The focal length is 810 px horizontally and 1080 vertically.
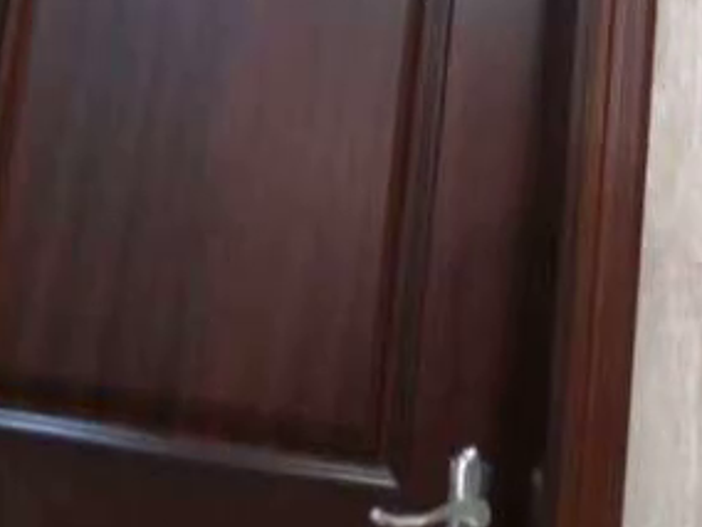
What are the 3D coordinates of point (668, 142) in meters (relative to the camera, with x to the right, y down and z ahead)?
(0.323, -0.093, 0.777)

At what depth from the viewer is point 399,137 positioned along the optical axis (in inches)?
33.70

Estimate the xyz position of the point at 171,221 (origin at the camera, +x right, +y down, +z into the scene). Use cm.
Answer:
(-16.9, -3.0, 82.7)

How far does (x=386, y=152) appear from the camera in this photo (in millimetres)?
852

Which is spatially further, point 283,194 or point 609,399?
point 283,194

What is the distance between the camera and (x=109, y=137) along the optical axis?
832 mm

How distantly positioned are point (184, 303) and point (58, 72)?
8.08 inches

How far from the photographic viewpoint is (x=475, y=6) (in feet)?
2.886

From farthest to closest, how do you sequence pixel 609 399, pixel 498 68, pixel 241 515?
pixel 498 68 → pixel 241 515 → pixel 609 399

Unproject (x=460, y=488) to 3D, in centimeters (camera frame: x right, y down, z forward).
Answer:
(11.5, 17.2, 80.1)

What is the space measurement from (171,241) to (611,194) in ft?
1.416

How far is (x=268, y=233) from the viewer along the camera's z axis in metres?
0.833

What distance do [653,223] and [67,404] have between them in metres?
0.579

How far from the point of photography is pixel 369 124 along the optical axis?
0.855 m

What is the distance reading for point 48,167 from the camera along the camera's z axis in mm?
825

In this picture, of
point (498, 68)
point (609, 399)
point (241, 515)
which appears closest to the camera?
point (609, 399)

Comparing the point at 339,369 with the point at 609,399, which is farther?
the point at 339,369

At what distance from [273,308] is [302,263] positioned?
4.5 cm

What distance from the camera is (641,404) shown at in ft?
2.426

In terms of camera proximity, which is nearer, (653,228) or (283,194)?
(653,228)

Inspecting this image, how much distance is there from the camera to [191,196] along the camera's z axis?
832mm

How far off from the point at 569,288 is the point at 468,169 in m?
0.162

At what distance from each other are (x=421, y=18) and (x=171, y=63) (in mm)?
259
